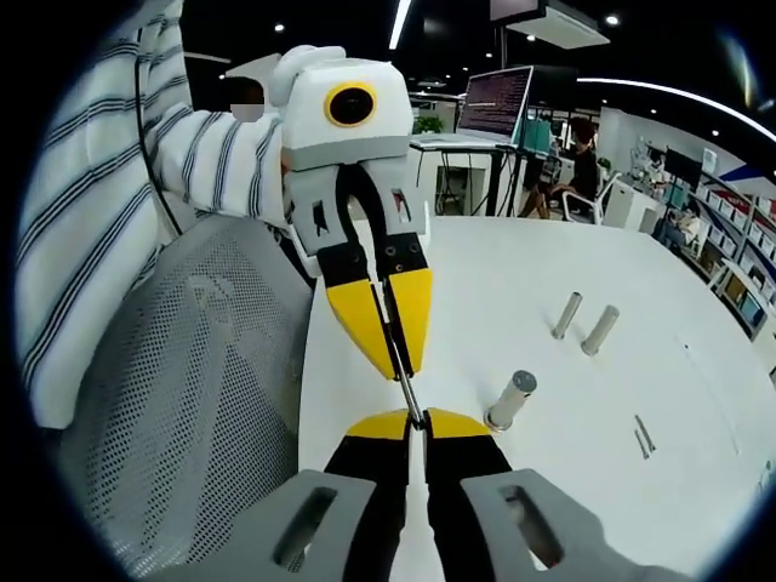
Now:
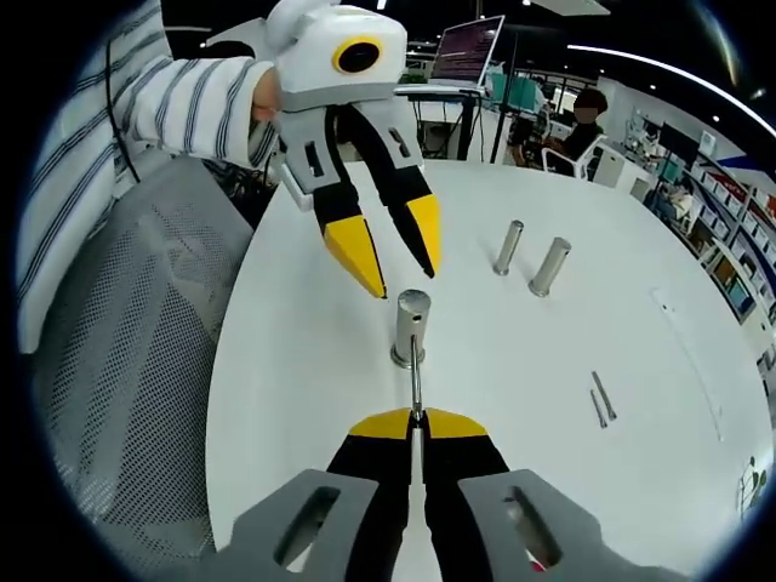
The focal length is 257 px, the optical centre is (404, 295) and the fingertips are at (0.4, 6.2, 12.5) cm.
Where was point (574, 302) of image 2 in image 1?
[617, 357]
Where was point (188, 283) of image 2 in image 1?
[249, 344]
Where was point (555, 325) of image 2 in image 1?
[605, 380]
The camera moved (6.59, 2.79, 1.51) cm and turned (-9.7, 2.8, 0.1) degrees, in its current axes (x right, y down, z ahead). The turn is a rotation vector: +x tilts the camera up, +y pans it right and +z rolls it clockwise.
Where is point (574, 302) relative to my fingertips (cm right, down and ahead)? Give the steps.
In image 1: (617, 357)
Lens distortion: too large to triangulate
Depth by eye ≈ 24.3 cm
Right of the camera ≈ 19.1 cm
Down from the camera ≈ 0.8 cm
From the fingertips = (right, down, depth) − fingertips = (19.1, 0.8, 24.3) − (0.4, 6.2, 12.5) = (18.7, -5.4, 11.8) cm
Between the fingers? no
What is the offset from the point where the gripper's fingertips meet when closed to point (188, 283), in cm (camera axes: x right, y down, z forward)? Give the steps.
In image 1: (249, 344)
Lens distortion: too large to triangulate
Depth by eye ≈ 20.5 cm
Right of the camera ≈ -23.4 cm
Down from the camera ≈ -1.4 cm
From the fingertips = (right, down, depth) − fingertips = (-23.4, -1.4, 20.5) − (0.4, 6.2, 12.5) = (-23.8, -7.6, 8.0) cm
Between the fingers? no
